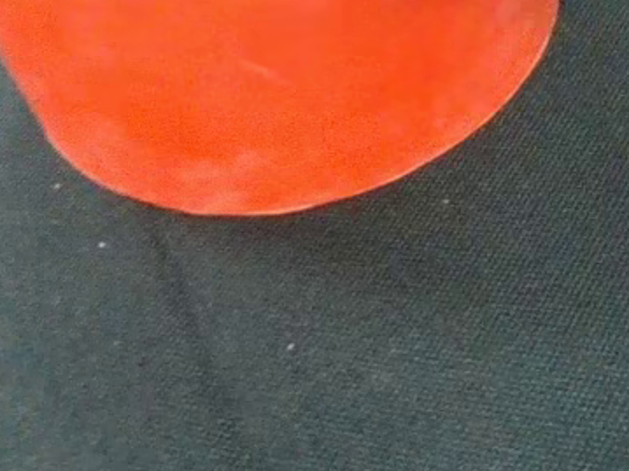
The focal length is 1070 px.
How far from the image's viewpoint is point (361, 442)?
13.4 cm

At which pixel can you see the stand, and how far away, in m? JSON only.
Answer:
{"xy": [268, 74], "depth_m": 0.133}

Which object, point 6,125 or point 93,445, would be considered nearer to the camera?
point 93,445

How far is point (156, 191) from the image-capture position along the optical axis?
0.158 metres

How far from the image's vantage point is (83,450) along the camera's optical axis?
14.1cm

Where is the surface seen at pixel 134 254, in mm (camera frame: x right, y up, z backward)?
(-27, -3, -158)

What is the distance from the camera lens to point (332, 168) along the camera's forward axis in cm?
15.0

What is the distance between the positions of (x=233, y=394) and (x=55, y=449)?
0.081 feet

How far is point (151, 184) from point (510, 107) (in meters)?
0.055

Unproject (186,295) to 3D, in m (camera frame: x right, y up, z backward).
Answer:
(-0.018, -0.009, -0.152)

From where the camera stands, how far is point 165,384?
5.68 inches

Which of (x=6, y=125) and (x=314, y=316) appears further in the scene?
(x=6, y=125)

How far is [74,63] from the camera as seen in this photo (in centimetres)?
13.8

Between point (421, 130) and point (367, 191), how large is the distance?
12 millimetres

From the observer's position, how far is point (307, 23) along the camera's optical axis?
12.8 centimetres

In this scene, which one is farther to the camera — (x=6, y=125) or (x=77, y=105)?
(x=6, y=125)

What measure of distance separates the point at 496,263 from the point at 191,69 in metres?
0.049

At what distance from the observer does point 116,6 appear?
0.125 meters
